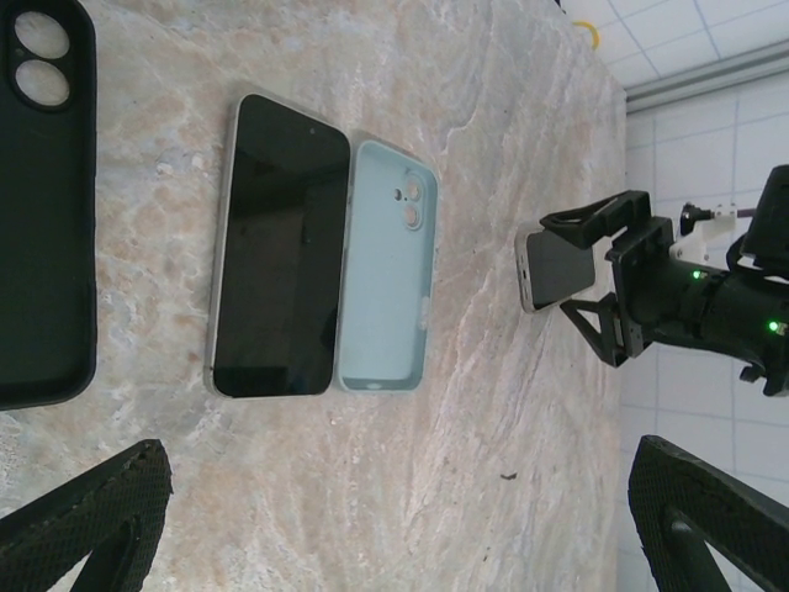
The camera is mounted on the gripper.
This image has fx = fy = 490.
Question: Which way should the camera turn, left or right, for the black case located at (43, 197) to still be visible after whatever is at the centre of the current view has left the frame?
Answer: Left.

Question: Hand placement for shoving the dark phone away from the gripper: left or right side of it, from the camera's view?
Answer: Right.

